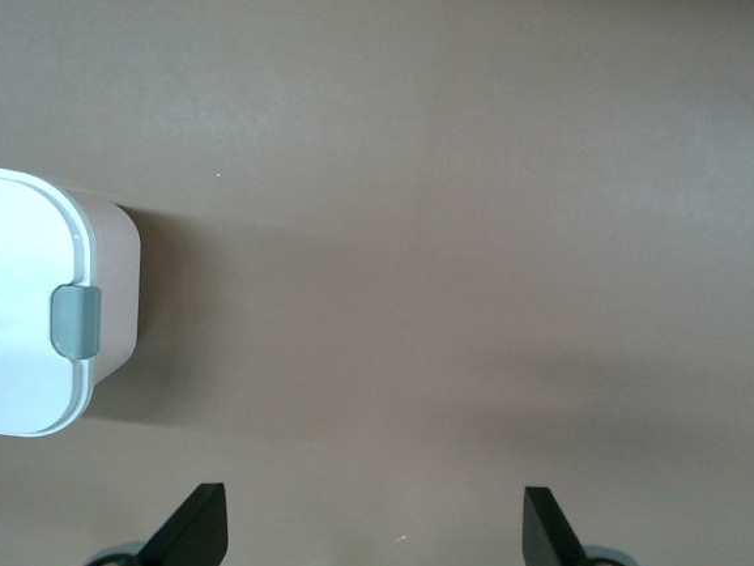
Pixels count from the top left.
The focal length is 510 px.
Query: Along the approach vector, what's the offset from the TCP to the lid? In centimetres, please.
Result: 27.5 cm
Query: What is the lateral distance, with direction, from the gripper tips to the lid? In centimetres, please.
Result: left by 30.1 cm
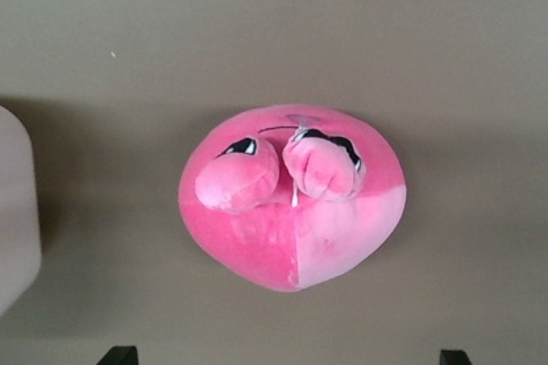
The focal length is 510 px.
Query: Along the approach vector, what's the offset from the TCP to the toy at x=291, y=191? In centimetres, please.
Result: 19.3 cm
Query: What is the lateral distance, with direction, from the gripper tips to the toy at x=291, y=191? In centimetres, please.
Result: left by 1.3 cm
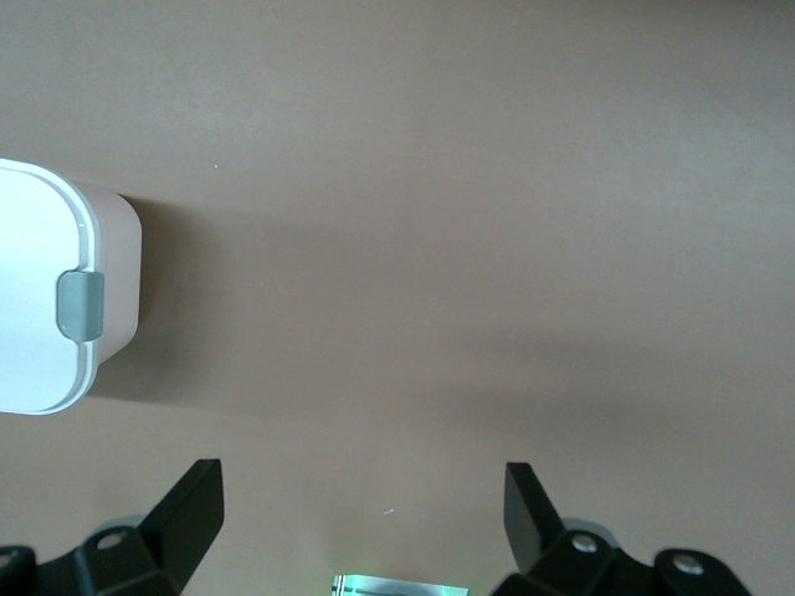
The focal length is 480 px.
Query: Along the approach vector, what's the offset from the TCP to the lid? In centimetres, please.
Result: 27.5 cm
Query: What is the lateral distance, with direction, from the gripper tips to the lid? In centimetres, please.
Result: left by 30.1 cm
